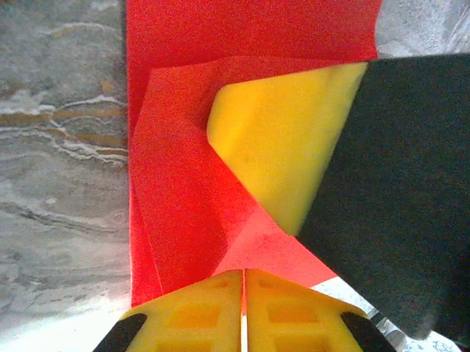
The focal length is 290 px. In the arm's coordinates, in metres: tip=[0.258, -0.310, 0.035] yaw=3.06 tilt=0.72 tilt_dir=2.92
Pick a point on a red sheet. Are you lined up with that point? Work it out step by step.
Red sheet: pixel (198, 226)
Going straight down, the gripper lands at: (211, 255)
Offset right in the picture ≈ -0.004 m
Offset up in the picture ≈ 0.016 m
Picture right, in the arm's axes = (cos(yaw), sin(yaw)) = (cos(3.06), sin(3.06)) = (-0.997, 0.082)
Picture up, in the arm's axes = (-sin(yaw), cos(yaw)) = (-0.082, -0.997)
Move = offset right × picture right + offset up × picture up = -0.004 × (-0.997, 0.082) + 0.016 × (-0.082, -0.997) = (0.003, -0.016) m
Goal = tip + move = (0.258, -0.310) + (0.003, -0.016) = (0.261, -0.326) m
Distance to move = √(0.003² + (-0.016)²) = 0.016 m
Lined up (within 0.02 m)? 0.016 < 0.02, so yes
